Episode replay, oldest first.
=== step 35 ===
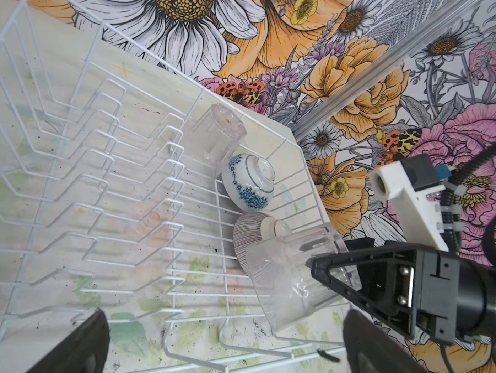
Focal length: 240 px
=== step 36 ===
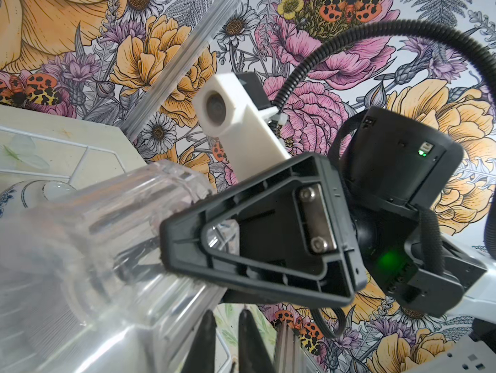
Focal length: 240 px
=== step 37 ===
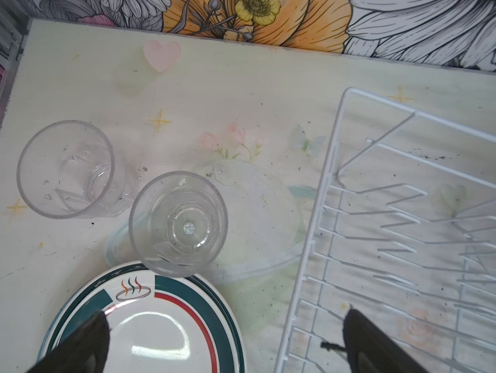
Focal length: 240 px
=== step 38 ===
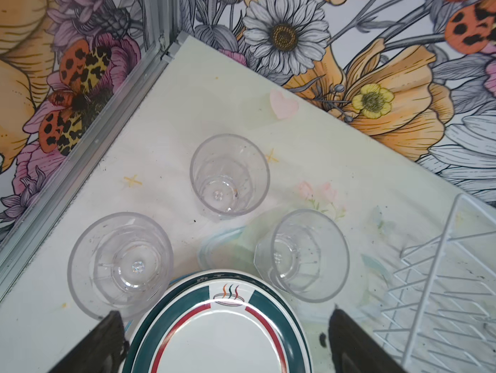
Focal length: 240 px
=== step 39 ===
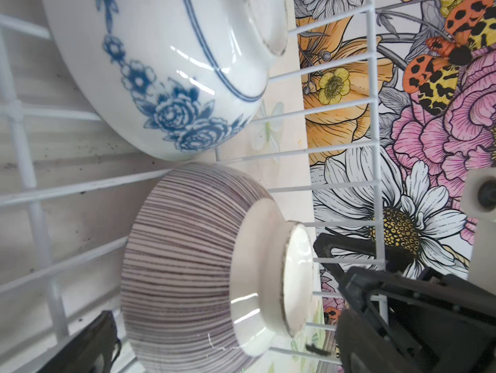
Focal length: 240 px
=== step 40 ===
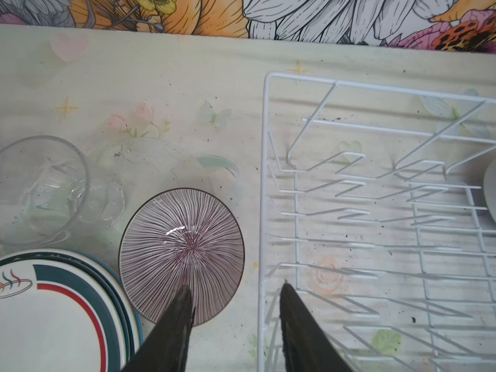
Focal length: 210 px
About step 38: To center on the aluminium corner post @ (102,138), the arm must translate left.
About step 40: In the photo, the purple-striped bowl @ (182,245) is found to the left of the gripper.
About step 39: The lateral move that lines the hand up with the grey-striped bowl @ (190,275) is 14mm to the left.
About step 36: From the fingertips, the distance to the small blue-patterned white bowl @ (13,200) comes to 304mm.
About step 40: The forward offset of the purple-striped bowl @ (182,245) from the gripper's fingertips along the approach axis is 94mm.
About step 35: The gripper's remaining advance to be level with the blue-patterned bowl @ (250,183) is 309mm.
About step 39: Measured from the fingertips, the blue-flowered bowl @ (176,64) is 93mm away.
